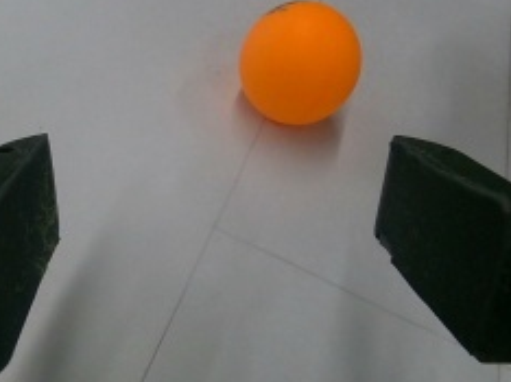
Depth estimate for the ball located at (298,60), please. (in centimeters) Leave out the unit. 14
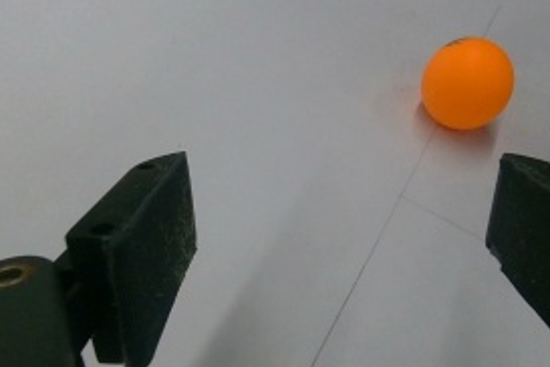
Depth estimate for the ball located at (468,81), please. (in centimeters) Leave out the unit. 18
